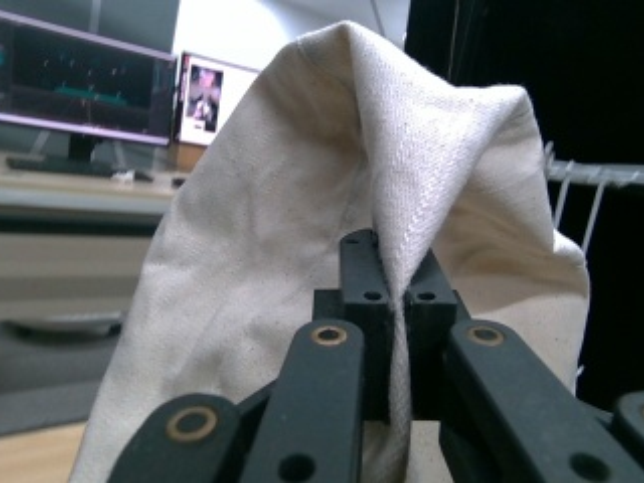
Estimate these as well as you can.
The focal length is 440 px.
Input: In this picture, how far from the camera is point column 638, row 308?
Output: 111.1 centimeters
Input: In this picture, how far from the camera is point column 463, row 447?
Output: 7.1 centimeters
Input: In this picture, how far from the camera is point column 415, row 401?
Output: 8.3 centimeters
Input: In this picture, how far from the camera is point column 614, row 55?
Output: 111.6 centimeters
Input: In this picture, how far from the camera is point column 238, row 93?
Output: 194.5 centimeters
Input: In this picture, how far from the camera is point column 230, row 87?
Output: 191.9 centimeters
